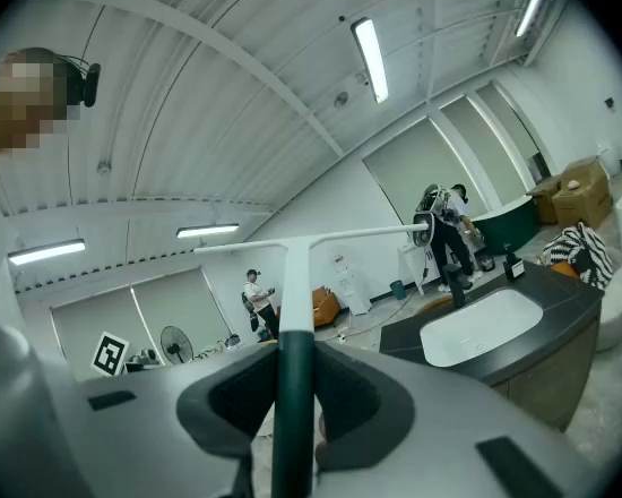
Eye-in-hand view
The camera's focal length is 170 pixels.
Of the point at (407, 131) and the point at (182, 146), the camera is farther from the point at (407, 131).
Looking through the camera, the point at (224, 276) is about 4.03 meters away.
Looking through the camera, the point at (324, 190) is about 3.28 meters away.
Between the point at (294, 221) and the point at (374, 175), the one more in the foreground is the point at (374, 175).
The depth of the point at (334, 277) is 3.39 meters.
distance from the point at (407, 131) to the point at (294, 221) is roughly 2.78 meters
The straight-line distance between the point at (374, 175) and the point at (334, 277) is 2.07 meters.
